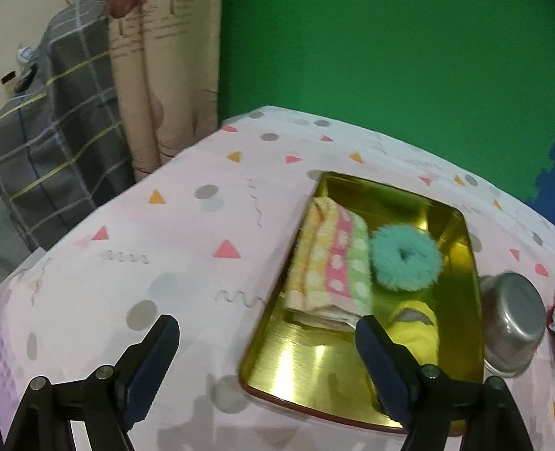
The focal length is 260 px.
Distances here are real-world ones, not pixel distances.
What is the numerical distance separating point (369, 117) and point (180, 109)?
371 millimetres

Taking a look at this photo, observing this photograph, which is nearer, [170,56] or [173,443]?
[173,443]

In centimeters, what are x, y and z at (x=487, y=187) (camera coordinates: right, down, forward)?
(39.9, -8.2, 37.2)

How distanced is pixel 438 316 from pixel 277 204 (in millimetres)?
220

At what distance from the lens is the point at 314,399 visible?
0.534 ft

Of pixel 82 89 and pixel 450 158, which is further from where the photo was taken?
pixel 82 89

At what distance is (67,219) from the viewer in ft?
1.723

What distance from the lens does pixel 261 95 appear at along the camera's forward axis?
0.578m

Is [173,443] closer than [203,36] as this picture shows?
Yes

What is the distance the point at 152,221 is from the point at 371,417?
30.8 cm

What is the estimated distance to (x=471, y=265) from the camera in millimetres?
198

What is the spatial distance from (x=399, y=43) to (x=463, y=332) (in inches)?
18.38

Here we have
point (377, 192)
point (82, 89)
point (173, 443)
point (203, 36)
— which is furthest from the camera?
point (82, 89)

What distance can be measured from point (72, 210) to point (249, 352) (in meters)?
0.652

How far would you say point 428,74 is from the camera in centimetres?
35.9

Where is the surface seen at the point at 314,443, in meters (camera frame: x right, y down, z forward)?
(0.029, 0.156, 0.138)

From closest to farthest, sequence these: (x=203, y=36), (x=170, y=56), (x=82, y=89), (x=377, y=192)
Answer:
(x=377, y=192), (x=170, y=56), (x=203, y=36), (x=82, y=89)

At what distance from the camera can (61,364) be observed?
0.508ft

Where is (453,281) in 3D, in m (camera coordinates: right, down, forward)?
(0.185, 0.054, 0.224)

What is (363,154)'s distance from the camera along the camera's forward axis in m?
0.414

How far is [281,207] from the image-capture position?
1.017 ft

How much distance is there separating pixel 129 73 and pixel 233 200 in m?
0.325

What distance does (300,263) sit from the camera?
21.1 cm
